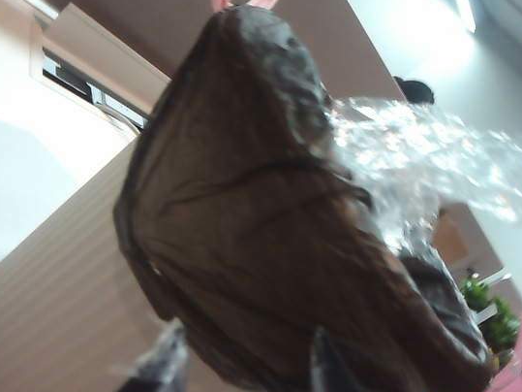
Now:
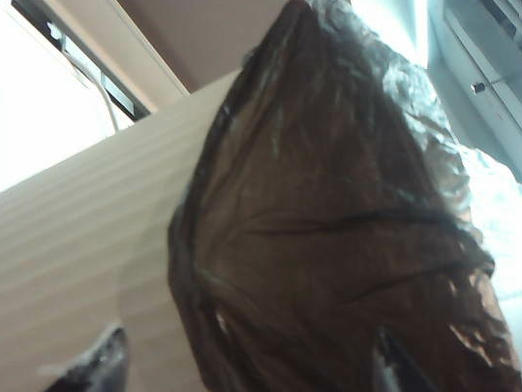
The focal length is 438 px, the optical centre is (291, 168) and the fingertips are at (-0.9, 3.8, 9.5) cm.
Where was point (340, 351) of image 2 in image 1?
[247, 276]
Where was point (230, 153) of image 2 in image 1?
[156, 148]
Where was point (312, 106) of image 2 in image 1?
[208, 99]
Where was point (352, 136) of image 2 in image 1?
[236, 114]
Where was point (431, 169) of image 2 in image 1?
[295, 126]
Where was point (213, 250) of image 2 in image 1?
[147, 221]
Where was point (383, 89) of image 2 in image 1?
[260, 73]
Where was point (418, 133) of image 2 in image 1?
[284, 101]
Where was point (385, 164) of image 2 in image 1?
[261, 130]
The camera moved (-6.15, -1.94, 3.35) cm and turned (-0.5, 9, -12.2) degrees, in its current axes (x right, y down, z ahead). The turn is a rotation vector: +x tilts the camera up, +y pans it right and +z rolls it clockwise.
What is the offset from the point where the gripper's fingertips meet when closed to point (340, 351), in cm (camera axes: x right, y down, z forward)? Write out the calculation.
In image 1: (247, 276)
Lens distortion: small
With the camera's turn undone = (247, 276) rotated by (0.5, -9, 12.2) degrees = (154, 256)
Disparity in x = 154 - 340 = -186 px
Pixels from centre = 154 - 291 = -137 px
Depth = (focal length * move right - pixels from centre * move ahead) / disparity = (438 * (-6.15) - (-137) * 3.35) / (-186) = (-2693.7 - (-458.95)) / (-186) = -2234.75 / (-186) = 12.0 cm
Right of the camera = (x - centre x) * depth / focal length = (340 - 291) * 12.0 / 438 = 1.3 cm
Down from the camera = (y - centre y) * depth / focal length = (351 - 168) * 12.0 / 438 = 5.0 cm
Offset = (right, down, depth) - fingertips = (1.3, 5.0, 12.0) - (-0.9, 3.8, 9.5) = (2.2, 1.2, 2.5) cm
Would closing now pinch that exact spot? no
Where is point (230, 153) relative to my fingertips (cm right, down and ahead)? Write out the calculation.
In image 1: (156, 148)
Lens distortion: small
With the camera's turn undone = (156, 148) rotated by (0.5, -9, 12.2) degrees = (85, 105)
Disparity in x = 85 - 230 = -145 px
Pixels from centre = 85 - 291 = -206 px
Depth = (focal length * move right - pixels from centre * move ahead) / disparity = (438 * (-6.15) - (-206) * 3.35) / (-145) = (-2693.7 - (-690.1)) / (-145) = -2003.6 / (-145) = 13.8 cm
Right of the camera = (x - centre x) * depth / focal length = (230 - 291) * 13.8 / 438 = -1.9 cm
Down from the camera = (y - centre y) * depth / focal length = (153 - 168) * 13.8 / 438 = -0.5 cm
Offset = (right, down, depth) - fingertips = (-1.9, -0.5, 13.8) - (-0.9, 3.8, 9.5) = (-1.0, -4.3, 4.3) cm
Would closing now pinch that exact spot? no
